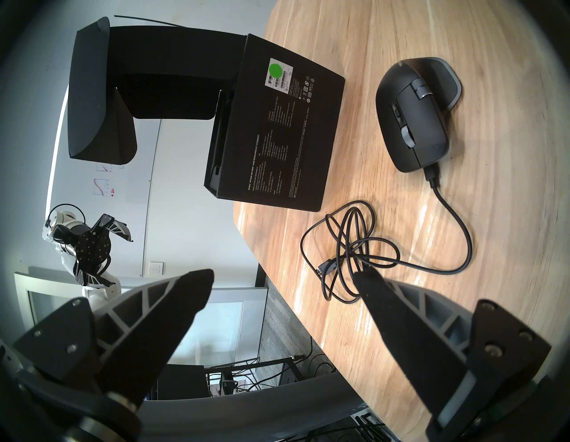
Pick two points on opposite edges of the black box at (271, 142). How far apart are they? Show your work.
Actual span ≈ 20.7 cm
Edges: (260, 203), (289, 50)
Span in the image = √((289 − 260)² + (203 − 50)²) = 156 px
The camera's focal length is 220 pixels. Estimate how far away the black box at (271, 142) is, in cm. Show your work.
Distance from the camera = focal length × actual span / span in the image = 220 × 20.7 / 156 = 29.2 cm
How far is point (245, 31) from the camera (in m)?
1.72
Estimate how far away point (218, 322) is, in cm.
218.3
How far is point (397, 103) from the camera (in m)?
0.17
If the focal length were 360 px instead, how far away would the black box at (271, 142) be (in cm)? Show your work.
Distance from the camera = focal length × actual span / span in the image = 360 × 20.7 / 156 = 47.8 cm
